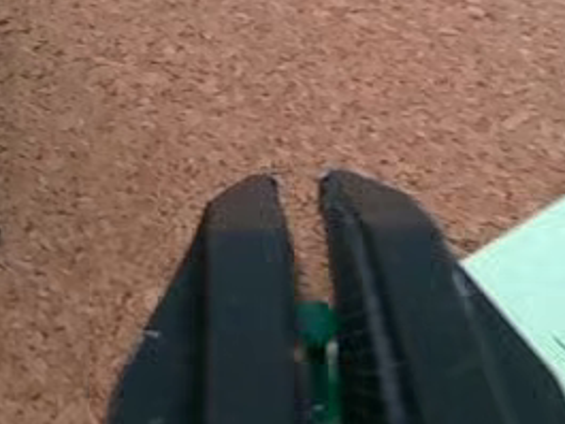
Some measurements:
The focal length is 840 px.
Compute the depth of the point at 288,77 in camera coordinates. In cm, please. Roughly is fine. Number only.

14

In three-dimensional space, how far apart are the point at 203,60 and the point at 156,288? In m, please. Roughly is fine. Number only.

0.05

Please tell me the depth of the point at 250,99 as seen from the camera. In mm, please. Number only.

136

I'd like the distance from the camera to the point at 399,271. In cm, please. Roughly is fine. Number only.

8

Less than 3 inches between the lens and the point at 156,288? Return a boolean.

false

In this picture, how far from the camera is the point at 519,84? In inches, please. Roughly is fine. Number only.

6

